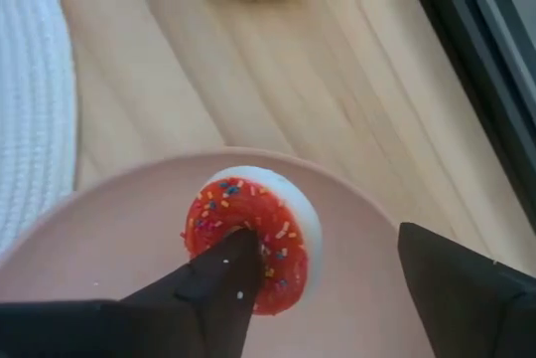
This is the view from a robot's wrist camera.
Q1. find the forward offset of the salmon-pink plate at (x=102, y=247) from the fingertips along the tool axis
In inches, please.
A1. 1.1 inches

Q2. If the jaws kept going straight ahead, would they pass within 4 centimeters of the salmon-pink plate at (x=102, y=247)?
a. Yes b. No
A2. b.

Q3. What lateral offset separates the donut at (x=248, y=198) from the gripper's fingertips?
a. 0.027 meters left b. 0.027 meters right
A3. a.

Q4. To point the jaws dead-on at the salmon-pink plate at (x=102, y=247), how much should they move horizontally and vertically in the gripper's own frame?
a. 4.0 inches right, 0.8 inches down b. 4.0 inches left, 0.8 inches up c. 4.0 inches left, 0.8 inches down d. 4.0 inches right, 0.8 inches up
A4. c.

